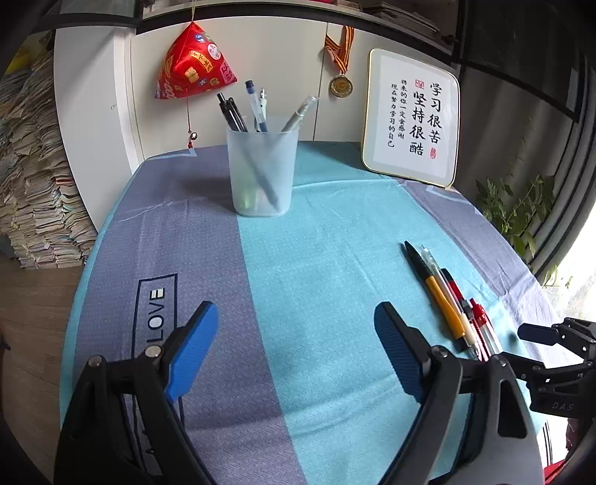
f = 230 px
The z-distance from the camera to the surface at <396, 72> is 29.3 centimeters.
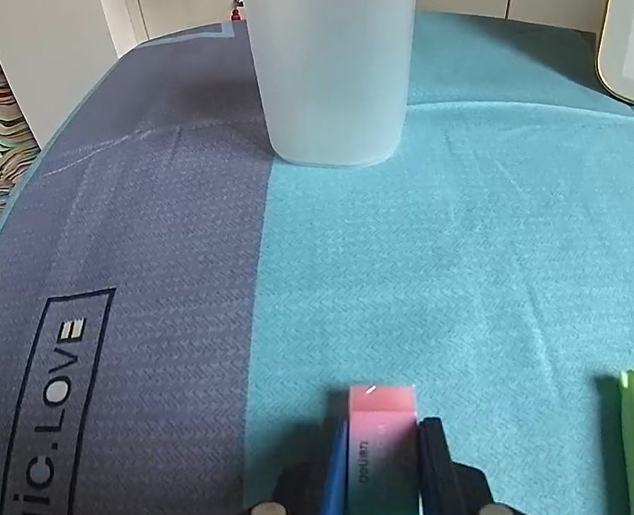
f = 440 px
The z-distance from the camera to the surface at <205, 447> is 12.5 centimeters.
